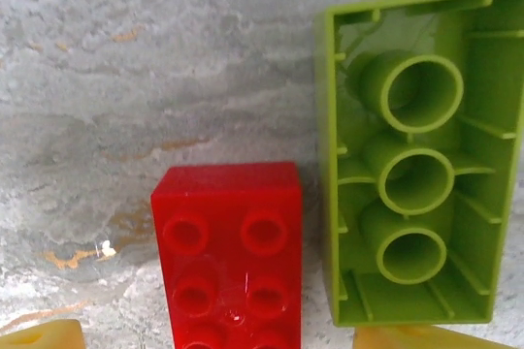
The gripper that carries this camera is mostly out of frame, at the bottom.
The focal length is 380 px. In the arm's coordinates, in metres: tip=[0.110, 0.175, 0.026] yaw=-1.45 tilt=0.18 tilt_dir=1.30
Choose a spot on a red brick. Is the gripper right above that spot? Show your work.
Red brick: pixel (228, 277)
Where the gripper would land: (219, 333)
Error right in the image ~ 0.002 m
Error up in the image ~ 0.018 m
Image right, in the arm's axes = (cos(yaw), sin(yaw)) = (cos(-1.45), sin(-1.45)) = (0.121, -0.993)
Image up, in the arm's axes = (-sin(yaw), cos(yaw)) = (0.993, 0.121)
Move = error right * image right + error up * image up = 0.002 * (0.121, -0.993) + 0.018 * (0.993, 0.121) = (0.018, 0.000) m
Target = tip + move = (0.110, 0.175) + (0.018, 0.000) = (0.128, 0.175) m
Distance to move = sqrt(0.018**2 + 0.000**2) = 0.018 m
Lined up (within 0.02 m)? 0.018 < 0.02, so yes
